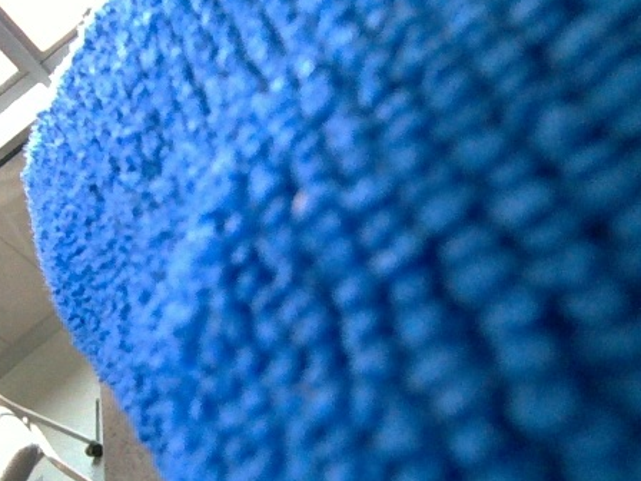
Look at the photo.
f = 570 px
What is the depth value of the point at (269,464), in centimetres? Maybe 6.8cm.
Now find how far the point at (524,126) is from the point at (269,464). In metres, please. They're about 0.050m apart.
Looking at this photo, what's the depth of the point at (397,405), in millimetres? It's about 63mm away.
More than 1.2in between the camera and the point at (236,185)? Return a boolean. true
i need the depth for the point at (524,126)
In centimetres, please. The depth is 6.6cm.
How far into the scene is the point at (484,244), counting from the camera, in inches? That's 2.5in.
